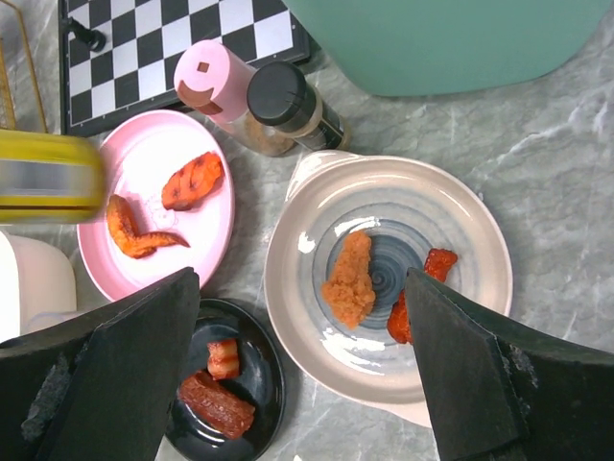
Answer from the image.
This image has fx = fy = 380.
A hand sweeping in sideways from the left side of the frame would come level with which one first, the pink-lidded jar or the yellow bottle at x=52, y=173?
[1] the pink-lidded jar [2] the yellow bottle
[2] the yellow bottle
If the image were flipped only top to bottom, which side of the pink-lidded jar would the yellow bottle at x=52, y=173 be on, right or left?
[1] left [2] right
[1] left
